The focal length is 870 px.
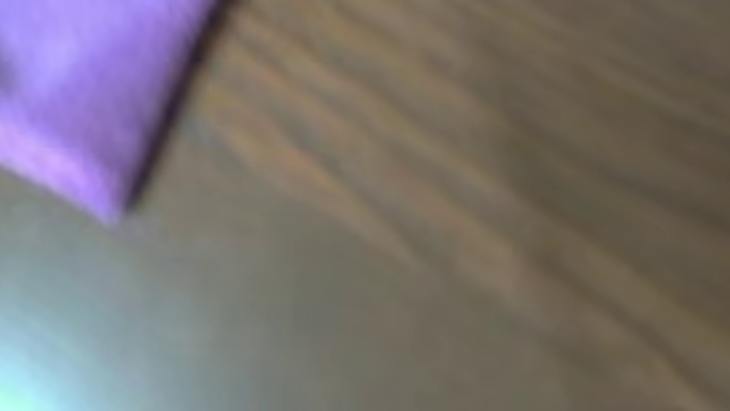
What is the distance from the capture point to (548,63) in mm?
290

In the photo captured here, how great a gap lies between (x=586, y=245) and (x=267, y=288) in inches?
3.83

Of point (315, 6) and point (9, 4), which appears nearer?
point (9, 4)

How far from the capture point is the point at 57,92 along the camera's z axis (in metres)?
0.25

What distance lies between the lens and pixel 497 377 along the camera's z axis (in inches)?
11.03

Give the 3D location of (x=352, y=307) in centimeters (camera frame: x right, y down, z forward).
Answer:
(-0.5, 3.2, 28.1)

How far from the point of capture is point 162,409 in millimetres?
275

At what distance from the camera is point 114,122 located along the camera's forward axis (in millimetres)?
261

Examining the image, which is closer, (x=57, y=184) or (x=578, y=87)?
(x=57, y=184)

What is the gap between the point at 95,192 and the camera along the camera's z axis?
26.9cm

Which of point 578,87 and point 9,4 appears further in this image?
point 578,87

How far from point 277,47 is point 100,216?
0.08m

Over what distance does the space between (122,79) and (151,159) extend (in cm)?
3.5

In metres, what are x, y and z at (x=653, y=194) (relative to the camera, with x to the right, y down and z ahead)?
(0.083, -0.003, 0.287)

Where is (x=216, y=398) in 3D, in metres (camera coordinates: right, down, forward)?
(-0.048, 0.062, 0.276)

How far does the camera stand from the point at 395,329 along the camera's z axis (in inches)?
11.06

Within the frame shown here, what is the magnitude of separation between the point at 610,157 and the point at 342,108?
0.08m

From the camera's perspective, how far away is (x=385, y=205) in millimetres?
285

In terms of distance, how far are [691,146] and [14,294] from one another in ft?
0.71

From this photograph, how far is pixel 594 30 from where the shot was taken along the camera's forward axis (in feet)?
0.96

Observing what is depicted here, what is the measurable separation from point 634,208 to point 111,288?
16.4cm
